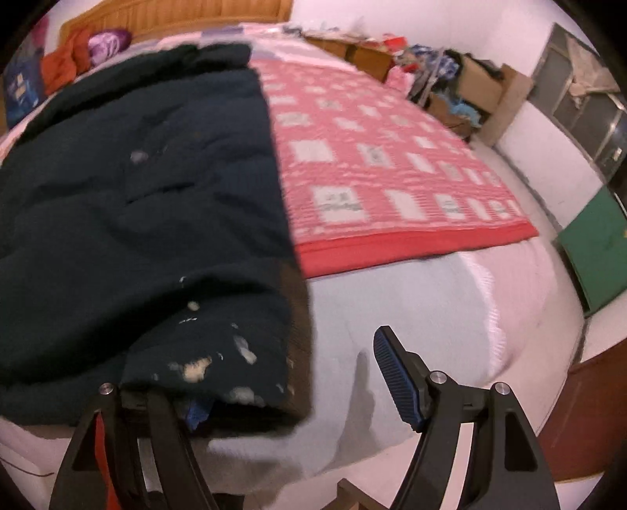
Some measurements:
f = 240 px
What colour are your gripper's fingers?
My gripper's fingers are black.

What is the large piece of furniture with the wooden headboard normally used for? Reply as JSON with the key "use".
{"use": "sleeping"}

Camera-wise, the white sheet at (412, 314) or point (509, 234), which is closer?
white sheet at (412, 314)

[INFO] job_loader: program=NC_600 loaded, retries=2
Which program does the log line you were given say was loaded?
The log line says program NC_600 was loaded.

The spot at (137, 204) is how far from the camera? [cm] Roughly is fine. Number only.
13

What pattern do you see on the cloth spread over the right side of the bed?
Pale squares or blocks

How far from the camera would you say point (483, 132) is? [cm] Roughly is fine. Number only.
218

